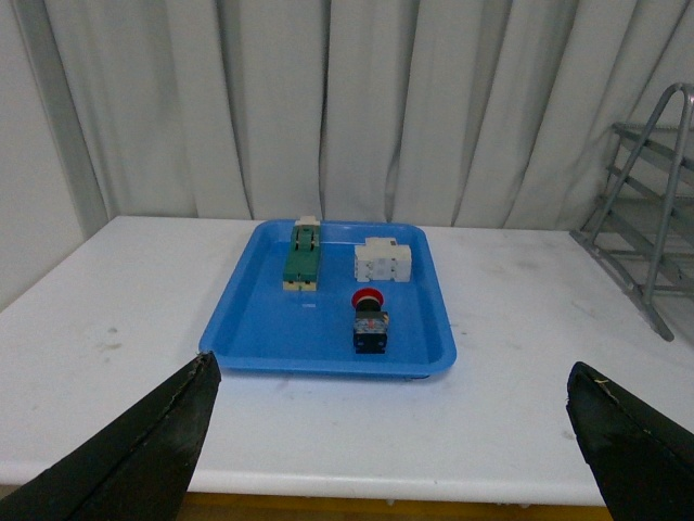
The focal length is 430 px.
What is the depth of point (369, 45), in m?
0.574
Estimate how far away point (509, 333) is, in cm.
51.7
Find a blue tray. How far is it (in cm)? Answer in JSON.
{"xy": [259, 325], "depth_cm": 51.9}
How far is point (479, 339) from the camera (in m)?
0.508
